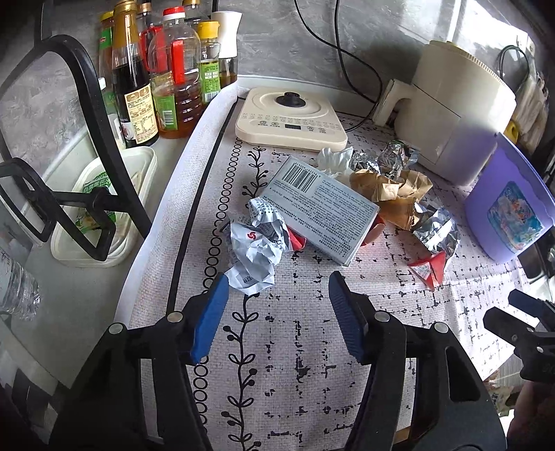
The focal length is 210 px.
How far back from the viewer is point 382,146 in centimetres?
35.7

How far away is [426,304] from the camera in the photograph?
0.577 ft

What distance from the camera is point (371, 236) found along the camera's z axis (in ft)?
0.625

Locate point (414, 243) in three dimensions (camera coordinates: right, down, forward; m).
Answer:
(0.170, 0.026, 0.225)

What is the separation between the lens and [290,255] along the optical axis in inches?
7.86

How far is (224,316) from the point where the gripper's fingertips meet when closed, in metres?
0.064

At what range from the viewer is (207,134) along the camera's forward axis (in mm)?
291

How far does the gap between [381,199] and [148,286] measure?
0.726 feet

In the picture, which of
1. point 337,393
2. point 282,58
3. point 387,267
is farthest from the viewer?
point 282,58

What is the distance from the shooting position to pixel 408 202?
0.551ft

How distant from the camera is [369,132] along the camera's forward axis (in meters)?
0.389

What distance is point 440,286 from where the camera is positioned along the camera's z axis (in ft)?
0.618

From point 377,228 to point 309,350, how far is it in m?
0.125

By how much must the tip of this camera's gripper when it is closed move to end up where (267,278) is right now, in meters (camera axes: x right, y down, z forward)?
(-0.007, 0.008, 0.030)

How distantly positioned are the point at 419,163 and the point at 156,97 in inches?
18.40

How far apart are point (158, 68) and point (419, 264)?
0.411 meters

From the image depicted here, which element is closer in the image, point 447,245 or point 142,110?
point 447,245

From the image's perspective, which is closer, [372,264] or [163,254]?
[163,254]

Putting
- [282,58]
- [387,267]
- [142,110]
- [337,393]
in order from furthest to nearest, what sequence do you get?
[282,58] > [142,110] > [387,267] > [337,393]

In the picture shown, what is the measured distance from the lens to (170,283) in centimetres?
16.6

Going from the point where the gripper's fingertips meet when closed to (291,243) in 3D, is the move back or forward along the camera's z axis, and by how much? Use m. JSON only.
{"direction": "forward", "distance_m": 0.054}

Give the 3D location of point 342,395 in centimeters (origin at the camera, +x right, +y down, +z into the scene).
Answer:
(5.2, 13.8, 12.2)

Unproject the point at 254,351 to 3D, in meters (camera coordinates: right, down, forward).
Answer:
(-0.018, 0.099, 0.142)

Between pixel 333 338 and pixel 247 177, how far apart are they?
0.201 meters

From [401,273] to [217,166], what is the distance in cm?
25.7

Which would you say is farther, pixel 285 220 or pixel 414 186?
pixel 414 186

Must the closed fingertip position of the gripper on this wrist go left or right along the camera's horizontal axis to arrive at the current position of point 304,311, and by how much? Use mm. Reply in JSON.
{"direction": "right", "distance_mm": 23}
